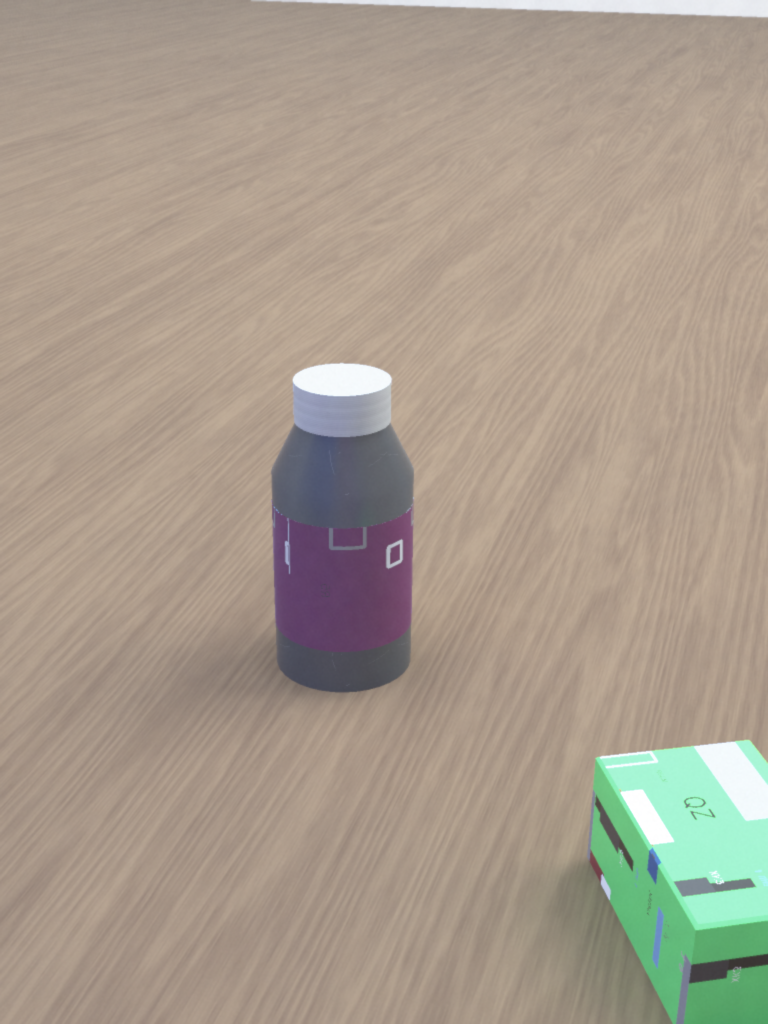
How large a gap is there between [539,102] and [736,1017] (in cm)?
146.4

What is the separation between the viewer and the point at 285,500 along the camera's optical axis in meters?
0.419

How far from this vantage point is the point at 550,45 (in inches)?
87.49

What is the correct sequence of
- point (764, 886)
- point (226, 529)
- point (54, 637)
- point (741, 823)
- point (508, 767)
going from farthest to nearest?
point (226, 529) > point (54, 637) > point (508, 767) > point (741, 823) > point (764, 886)

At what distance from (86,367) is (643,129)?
0.912 metres

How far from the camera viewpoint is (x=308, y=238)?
1.000 meters

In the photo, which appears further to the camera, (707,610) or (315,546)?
(707,610)

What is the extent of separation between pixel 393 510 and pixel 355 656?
0.163 feet

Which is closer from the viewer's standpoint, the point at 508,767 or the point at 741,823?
the point at 741,823

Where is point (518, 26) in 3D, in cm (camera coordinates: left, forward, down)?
(-24.7, 251.8, -89.2)

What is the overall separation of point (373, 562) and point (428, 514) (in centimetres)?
14.4

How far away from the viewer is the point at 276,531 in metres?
0.430

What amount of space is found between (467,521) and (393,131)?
0.967 meters

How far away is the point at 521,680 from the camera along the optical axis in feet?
1.463

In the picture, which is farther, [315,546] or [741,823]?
[315,546]

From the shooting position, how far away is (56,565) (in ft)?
1.702

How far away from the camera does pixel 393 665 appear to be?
17.44 inches

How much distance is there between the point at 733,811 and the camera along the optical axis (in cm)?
33.0

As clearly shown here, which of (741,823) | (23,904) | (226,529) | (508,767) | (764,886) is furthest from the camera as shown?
(226,529)

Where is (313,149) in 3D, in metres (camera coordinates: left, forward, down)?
(0.069, 1.336, -0.353)

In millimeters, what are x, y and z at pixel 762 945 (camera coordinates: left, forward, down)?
(-83, 299, 95)

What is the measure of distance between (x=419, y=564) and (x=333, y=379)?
4.86 inches

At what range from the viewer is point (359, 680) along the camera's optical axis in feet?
1.436
